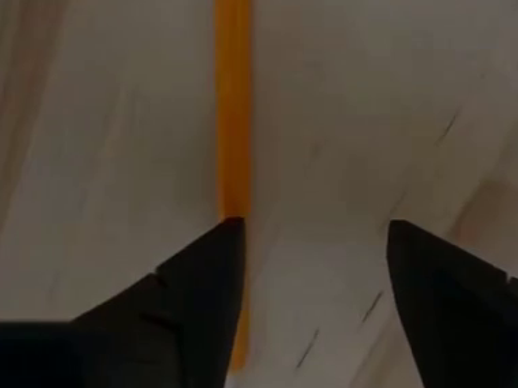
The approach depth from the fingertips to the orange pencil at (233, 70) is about 0.2 inches.
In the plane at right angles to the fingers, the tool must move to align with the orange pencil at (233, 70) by 0.9 inches left and 1.6 inches up.
